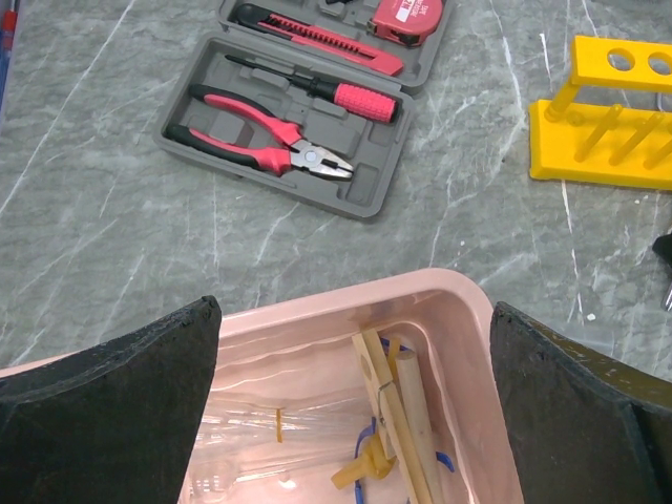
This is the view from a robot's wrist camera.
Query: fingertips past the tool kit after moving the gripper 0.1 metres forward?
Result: no
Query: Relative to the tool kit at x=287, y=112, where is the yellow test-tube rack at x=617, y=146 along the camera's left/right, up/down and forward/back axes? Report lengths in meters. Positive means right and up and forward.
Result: (0.298, -0.027, 0.009)
